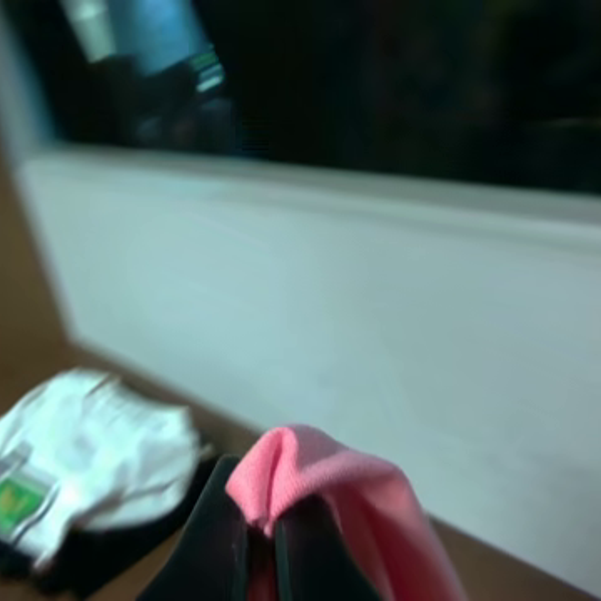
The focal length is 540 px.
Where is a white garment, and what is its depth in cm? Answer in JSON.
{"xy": [107, 441], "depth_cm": 67.6}
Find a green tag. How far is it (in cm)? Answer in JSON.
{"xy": [10, 501], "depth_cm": 61.3}
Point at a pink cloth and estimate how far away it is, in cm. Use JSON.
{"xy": [296, 466], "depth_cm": 8.7}
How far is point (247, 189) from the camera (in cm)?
59.7
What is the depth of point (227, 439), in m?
0.777
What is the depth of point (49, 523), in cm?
58.6
